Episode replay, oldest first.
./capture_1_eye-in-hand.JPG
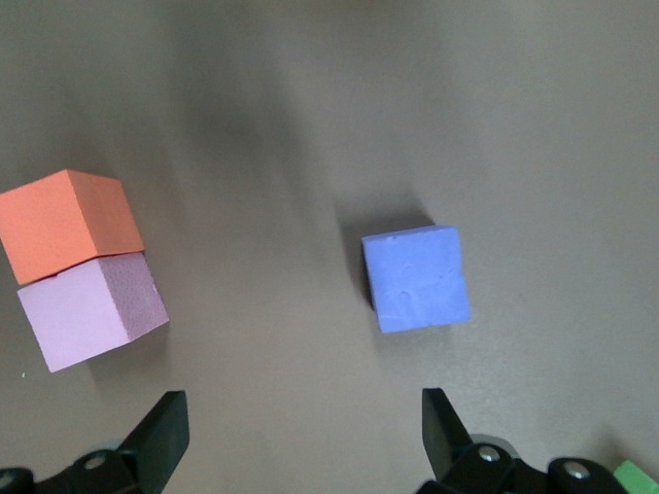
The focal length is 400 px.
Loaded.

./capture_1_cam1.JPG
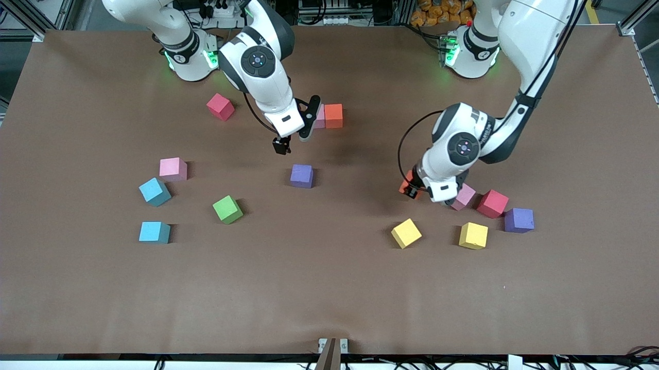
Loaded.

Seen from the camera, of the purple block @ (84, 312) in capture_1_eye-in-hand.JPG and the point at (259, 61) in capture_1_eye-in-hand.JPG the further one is the point at (259, 61) in capture_1_eye-in-hand.JPG.
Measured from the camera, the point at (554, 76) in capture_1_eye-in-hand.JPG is 29 centimeters away.
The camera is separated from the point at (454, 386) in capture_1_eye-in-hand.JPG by 31 centimeters.
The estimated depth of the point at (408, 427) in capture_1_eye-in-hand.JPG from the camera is 31 centimeters.
